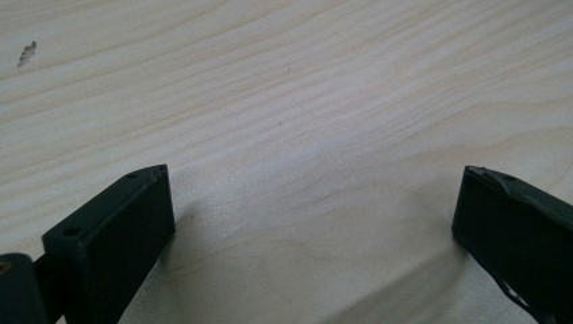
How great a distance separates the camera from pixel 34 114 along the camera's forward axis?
4.72 inches

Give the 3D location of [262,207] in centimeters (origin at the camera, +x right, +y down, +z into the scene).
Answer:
(-0.8, 1.5, 10.1)

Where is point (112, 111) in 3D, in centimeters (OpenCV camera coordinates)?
(-7.1, -2.1, 12.0)

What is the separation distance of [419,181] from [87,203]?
100 mm

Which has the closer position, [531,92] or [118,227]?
[118,227]

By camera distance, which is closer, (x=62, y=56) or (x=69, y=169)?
(x=69, y=169)

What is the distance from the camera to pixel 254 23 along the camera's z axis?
14.3 cm

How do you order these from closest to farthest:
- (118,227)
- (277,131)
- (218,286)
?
1. (118,227)
2. (218,286)
3. (277,131)

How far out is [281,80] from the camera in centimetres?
12.6

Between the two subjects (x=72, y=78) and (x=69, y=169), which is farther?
(x=72, y=78)

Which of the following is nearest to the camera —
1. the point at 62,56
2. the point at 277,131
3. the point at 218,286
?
the point at 218,286

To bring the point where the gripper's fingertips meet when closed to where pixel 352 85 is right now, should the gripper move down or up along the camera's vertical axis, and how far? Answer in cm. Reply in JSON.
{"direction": "up", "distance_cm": 4.0}

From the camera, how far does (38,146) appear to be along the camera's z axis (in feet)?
0.370

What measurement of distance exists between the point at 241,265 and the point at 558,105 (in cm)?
14.0

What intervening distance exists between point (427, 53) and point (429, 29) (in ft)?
0.055

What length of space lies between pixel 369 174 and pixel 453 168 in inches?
1.23

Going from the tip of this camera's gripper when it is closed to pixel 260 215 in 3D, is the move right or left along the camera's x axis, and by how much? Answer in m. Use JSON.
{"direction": "left", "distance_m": 0.019}

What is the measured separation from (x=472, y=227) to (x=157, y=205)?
0.275 ft

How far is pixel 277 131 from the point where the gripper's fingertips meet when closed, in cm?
2.3

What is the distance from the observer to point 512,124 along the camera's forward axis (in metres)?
0.115

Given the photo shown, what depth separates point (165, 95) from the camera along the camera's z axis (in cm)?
12.3

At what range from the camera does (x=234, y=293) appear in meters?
0.089

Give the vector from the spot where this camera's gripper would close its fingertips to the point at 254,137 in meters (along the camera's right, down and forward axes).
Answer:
(-0.022, -0.017, 0.000)

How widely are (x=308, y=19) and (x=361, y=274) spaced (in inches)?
4.66

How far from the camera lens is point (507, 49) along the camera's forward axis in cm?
13.4

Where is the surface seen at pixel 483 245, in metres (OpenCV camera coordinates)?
(0.050, 0.021, 0.074)

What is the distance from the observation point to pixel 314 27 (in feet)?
0.463
